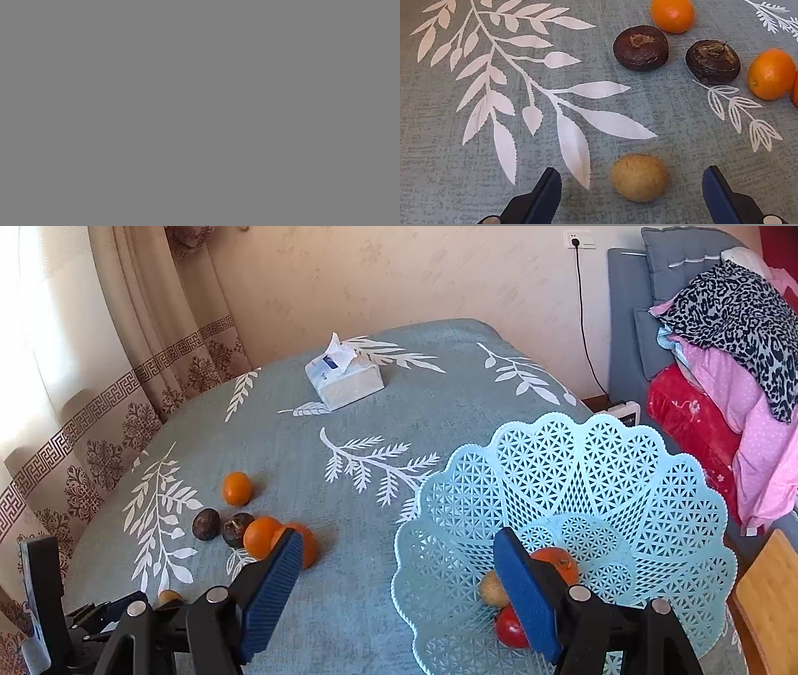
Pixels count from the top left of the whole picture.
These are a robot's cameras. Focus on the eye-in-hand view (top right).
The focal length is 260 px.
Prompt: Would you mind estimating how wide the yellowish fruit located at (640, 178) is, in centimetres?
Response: 3.0

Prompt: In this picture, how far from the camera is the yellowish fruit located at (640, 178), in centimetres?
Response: 12.0

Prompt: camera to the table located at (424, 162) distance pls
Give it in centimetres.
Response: 12.9

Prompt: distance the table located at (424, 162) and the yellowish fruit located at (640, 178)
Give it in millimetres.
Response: 143

